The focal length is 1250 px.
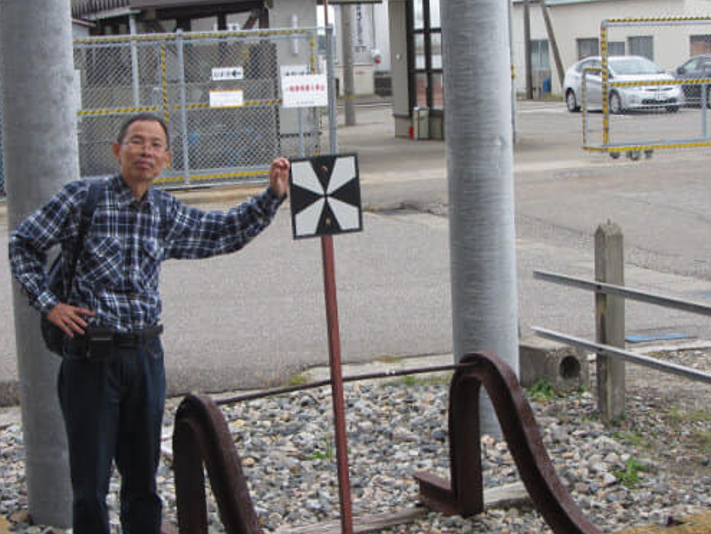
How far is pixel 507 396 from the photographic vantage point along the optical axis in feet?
16.5

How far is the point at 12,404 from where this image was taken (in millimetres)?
7940

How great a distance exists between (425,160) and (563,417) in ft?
53.6

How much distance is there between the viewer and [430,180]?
19707mm

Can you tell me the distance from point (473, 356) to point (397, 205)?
1180 cm

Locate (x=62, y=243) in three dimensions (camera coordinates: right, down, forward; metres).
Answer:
(-1.04, -0.08, 4.41)

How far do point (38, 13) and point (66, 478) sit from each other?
6.59ft

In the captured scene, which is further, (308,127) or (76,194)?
(308,127)

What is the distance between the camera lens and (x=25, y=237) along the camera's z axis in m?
4.37

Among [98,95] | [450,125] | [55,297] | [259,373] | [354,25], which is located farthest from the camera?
[354,25]

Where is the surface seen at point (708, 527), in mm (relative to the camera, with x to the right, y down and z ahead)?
(1283, 947, 4524)

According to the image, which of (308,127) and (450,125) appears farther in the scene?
(308,127)

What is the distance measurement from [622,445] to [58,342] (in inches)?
137

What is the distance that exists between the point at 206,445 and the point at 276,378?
3740 mm

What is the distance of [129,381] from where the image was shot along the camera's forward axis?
4396 millimetres

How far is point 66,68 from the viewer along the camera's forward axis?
529cm

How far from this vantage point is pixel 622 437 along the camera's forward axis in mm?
6836

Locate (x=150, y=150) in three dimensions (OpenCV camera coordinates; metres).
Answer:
(-0.73, -0.41, 4.41)

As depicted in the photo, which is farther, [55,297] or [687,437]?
[687,437]

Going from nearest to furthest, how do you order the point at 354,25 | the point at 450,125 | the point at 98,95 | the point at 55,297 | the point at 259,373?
the point at 55,297 < the point at 450,125 < the point at 259,373 < the point at 98,95 < the point at 354,25

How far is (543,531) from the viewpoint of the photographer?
550 cm

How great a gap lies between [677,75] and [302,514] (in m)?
29.5

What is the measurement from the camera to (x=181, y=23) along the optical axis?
2452 cm
